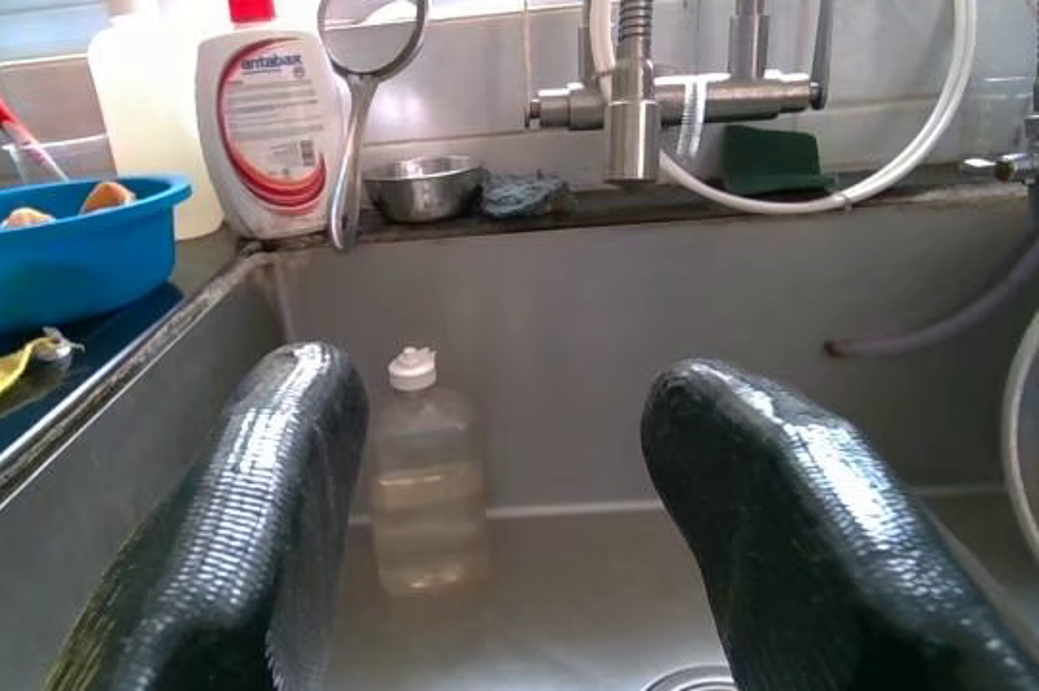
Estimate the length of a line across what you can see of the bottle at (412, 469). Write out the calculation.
True span ≈ 7.2 cm
Endpoints: (373, 473), (480, 464)
Apparent span = sqrt((480 - 373)^2 + (473 - 464)^2) = 107 px
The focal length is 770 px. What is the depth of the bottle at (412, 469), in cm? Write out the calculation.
Depth = focal length * true span / apparent span = 770 * 7.2 / 107 = 51.8 cm
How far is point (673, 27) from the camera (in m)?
0.508
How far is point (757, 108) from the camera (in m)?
0.487
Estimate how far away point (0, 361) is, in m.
0.330
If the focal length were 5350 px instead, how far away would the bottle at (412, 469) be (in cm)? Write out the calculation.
Depth = focal length * true span / apparent span = 5350 * 7.2 / 107 = 360.0 cm
